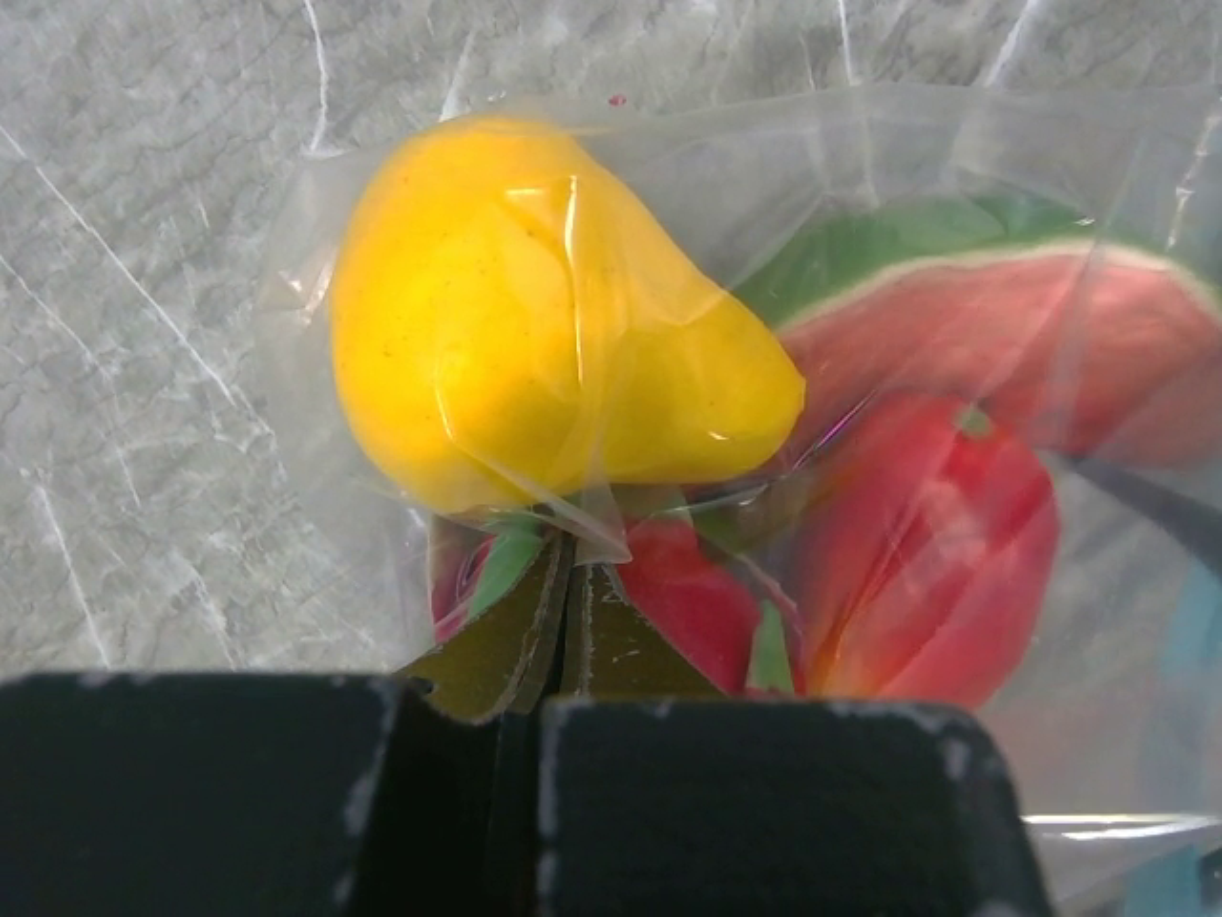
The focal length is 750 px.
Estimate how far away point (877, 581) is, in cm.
16.5
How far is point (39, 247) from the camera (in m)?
0.185
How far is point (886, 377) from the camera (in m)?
0.164
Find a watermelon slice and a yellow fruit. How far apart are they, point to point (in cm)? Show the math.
Watermelon slice: pixel (999, 300), depth ≈ 16.0 cm
Yellow fruit: pixel (531, 348), depth ≈ 12.1 cm
Gap across the image ≈ 9.8 cm
Depth gap = 16.0 − 12.1 = 3.9 cm
Total distance = √(gap across the image² + depth gap²) = √(9.8² + 3.9²) = 10.5 cm
